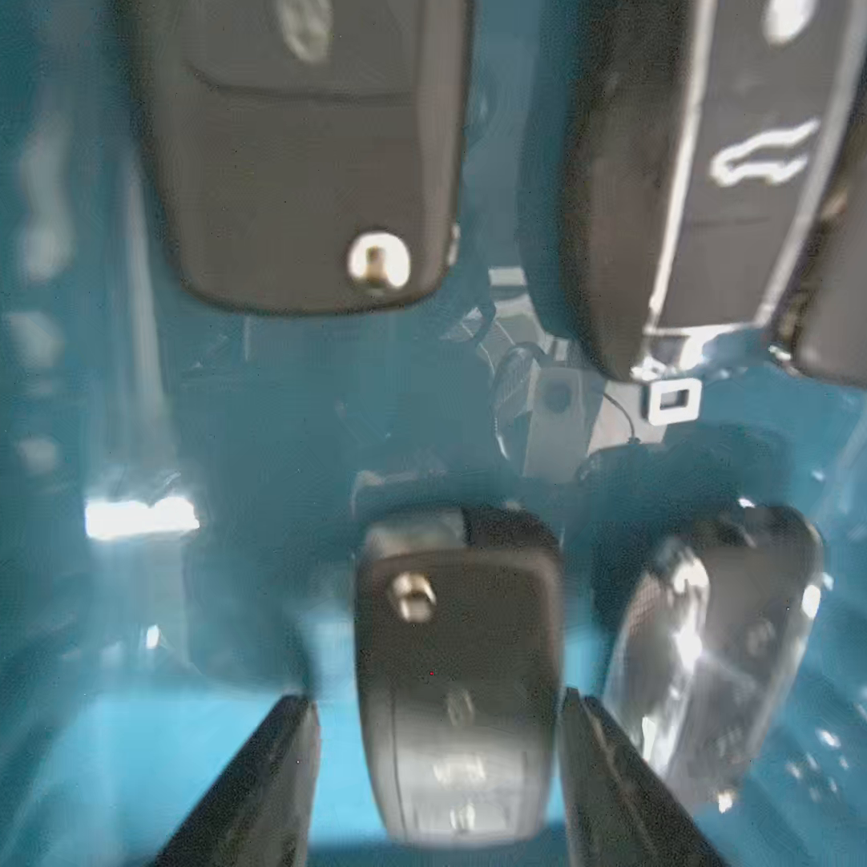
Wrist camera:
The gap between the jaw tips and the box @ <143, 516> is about 6 centimeters.
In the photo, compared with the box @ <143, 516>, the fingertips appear lower.
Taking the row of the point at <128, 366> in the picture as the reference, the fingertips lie below it.
